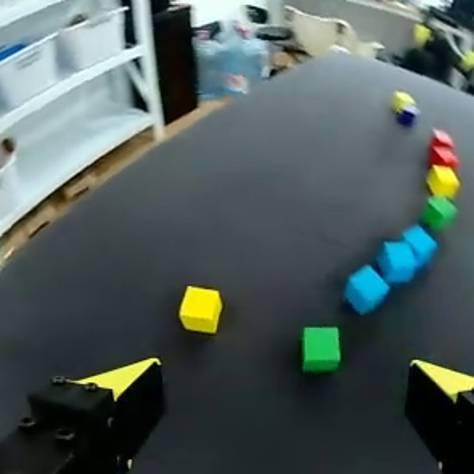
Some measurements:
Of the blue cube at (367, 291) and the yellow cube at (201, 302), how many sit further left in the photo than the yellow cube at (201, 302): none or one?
None.

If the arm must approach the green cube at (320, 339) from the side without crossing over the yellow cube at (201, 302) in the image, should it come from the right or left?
Right.

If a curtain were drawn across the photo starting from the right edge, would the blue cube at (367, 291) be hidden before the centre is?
Yes.

